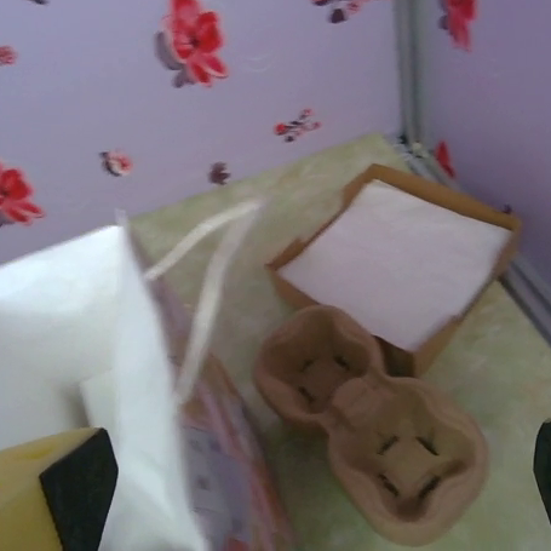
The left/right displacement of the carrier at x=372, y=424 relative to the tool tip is 4 cm right.
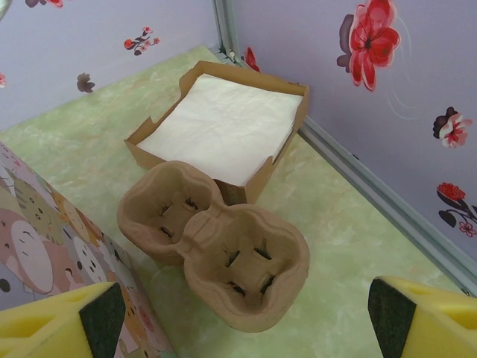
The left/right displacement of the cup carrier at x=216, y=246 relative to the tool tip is 3 cm left.
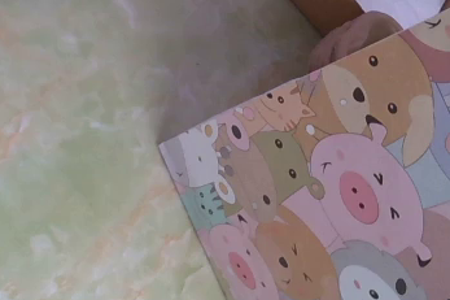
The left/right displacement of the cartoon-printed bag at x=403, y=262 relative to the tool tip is 9 cm right.
